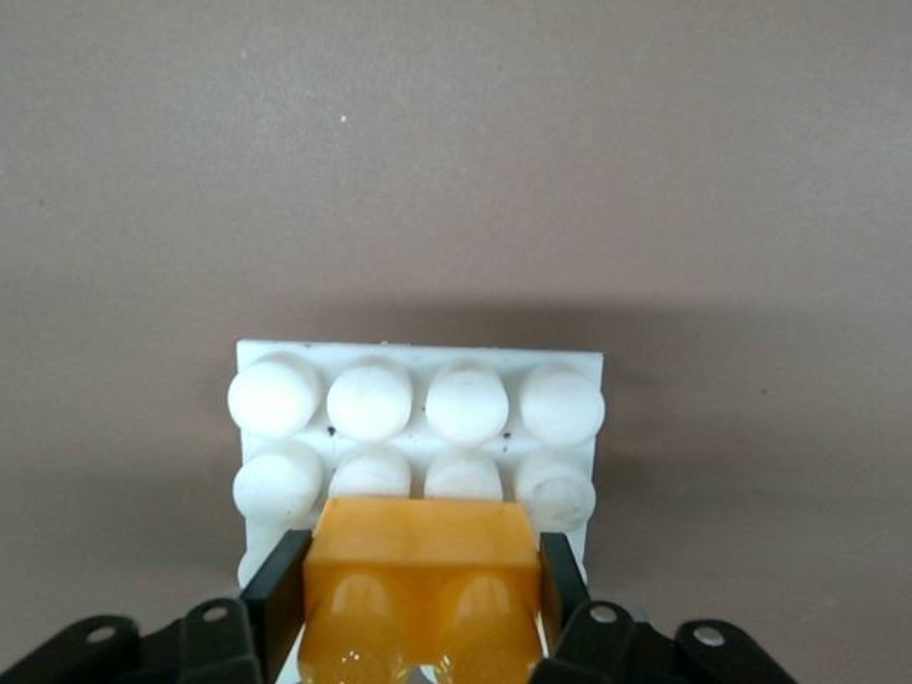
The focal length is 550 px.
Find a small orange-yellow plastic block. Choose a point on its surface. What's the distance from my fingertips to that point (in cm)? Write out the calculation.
Where the fingertips would meet: pixel (425, 557), depth ≈ 16.4 cm
Small orange-yellow plastic block: pixel (416, 580), depth ≈ 13.9 cm
Ahead = object depth − fingertip depth = 13.9 − 16.4 = -2.5 cm
Right of the fingertips ≈ -0.1 cm
Down from the fingertips ≈ -0.3 cm
Total distance = √(ahead² + right² + down²) = √((-2.5)² + (-0.1)² + (-0.3)²) = 2.5 cm
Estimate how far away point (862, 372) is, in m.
0.204
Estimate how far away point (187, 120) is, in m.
0.180
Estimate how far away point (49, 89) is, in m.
0.177
